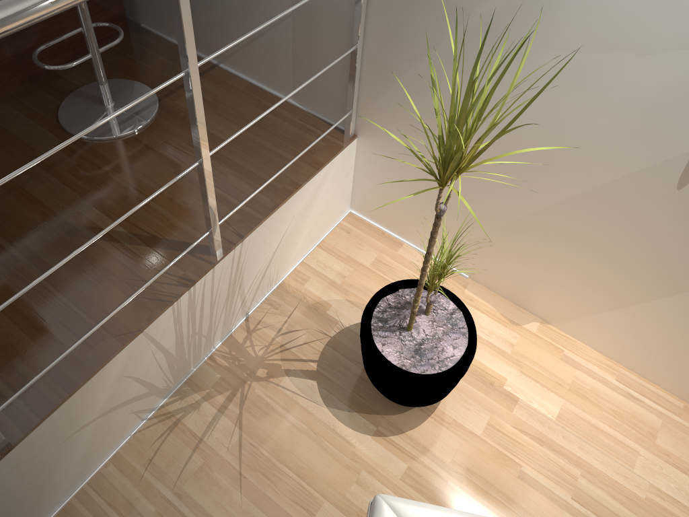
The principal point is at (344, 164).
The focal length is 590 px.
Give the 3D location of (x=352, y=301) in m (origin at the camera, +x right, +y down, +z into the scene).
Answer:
(0.03, 0.55, 2.35)

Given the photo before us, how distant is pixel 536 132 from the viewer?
187cm

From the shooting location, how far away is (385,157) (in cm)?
236

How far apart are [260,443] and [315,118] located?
4.03ft

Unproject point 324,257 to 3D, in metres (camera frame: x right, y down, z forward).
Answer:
(-0.08, 0.39, 2.49)

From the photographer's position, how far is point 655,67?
1545mm

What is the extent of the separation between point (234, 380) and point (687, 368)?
1.58 m

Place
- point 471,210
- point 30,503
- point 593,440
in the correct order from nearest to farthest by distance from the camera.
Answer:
1. point 471,210
2. point 30,503
3. point 593,440

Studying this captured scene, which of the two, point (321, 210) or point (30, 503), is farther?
point (321, 210)

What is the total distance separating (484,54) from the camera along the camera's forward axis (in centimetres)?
183

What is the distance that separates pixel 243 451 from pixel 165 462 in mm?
243

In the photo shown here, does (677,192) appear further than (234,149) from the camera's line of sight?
No

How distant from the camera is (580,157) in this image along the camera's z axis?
6.00ft

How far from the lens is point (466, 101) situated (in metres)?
1.17

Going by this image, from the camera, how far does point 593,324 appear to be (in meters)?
2.19

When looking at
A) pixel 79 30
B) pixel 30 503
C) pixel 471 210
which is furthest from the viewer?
pixel 79 30

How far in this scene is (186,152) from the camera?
2254 mm

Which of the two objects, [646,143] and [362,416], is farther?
[362,416]

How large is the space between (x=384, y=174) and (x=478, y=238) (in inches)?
17.8

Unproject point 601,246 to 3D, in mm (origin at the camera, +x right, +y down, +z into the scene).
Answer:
(860, 276, 1969)

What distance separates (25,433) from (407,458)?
1.14 meters

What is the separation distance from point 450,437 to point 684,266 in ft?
3.07

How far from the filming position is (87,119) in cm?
232
